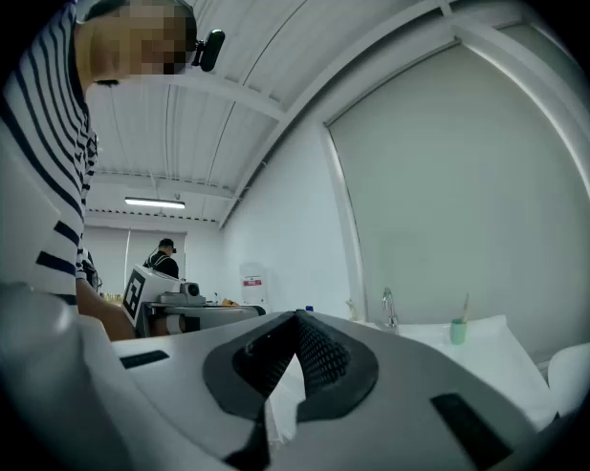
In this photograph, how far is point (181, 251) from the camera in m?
3.381

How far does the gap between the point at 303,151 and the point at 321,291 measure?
124.1 centimetres

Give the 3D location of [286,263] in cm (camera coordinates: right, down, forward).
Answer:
(-8.0, 25.7, 131.9)

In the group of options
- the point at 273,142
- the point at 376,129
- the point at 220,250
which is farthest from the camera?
the point at 220,250

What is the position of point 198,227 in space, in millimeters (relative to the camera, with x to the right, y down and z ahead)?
(-2780, -228, 3721)

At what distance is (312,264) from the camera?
1050 millimetres

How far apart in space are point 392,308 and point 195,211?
419.9cm

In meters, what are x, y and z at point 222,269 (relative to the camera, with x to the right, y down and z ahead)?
(-2.034, 0.958, 3.738)

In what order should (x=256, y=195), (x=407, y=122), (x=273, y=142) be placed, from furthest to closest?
(x=256, y=195)
(x=273, y=142)
(x=407, y=122)

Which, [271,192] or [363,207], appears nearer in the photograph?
[363,207]

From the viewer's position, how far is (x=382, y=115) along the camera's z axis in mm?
816

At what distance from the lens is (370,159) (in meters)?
0.906

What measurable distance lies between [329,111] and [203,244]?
13.548ft

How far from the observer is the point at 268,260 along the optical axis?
5.276 feet

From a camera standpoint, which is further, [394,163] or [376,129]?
[376,129]

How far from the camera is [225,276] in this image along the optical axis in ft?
11.382

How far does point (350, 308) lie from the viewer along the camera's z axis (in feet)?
2.264

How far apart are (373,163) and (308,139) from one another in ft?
2.242

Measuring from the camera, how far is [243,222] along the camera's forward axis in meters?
2.491

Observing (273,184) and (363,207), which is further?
(273,184)

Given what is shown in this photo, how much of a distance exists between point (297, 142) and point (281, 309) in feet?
5.561

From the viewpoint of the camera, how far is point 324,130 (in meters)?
1.221

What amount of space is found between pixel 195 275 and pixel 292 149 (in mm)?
3797
